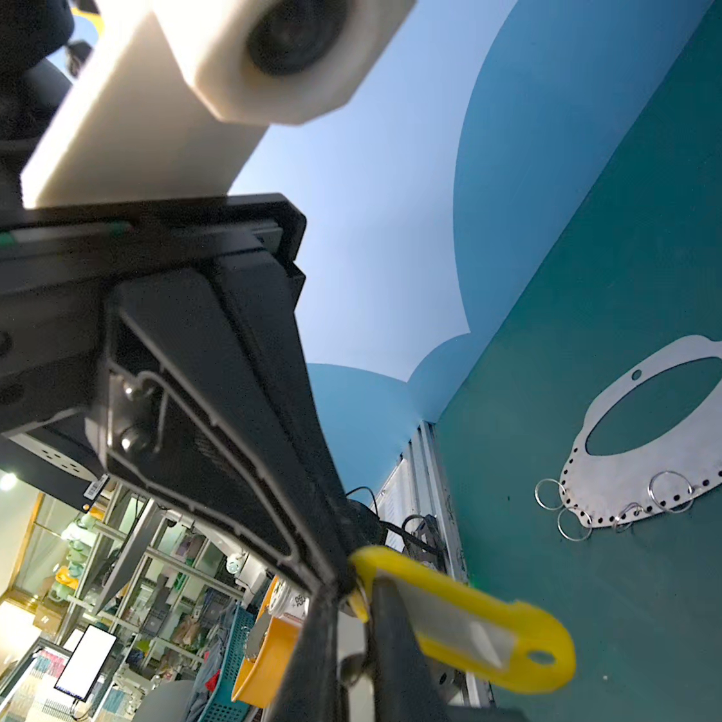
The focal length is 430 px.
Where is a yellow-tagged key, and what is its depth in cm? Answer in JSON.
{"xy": [506, 641], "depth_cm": 8.0}
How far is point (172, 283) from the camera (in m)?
0.10
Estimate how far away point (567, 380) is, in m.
0.43
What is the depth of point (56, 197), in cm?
9.4
